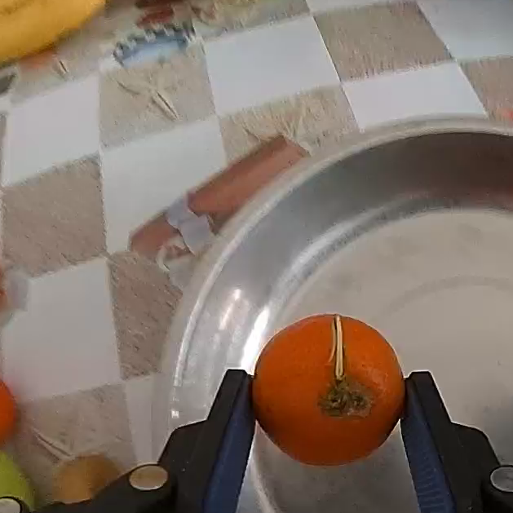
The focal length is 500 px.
<question>width of the orange at x=324, y=418?
A) 2 cm
B) 3 cm</question>
<answer>B</answer>
<question>Would you say the orange at x=324, y=418 or the steel bowl is farther from the camera?
A) the orange
B) the steel bowl</question>
<answer>B</answer>
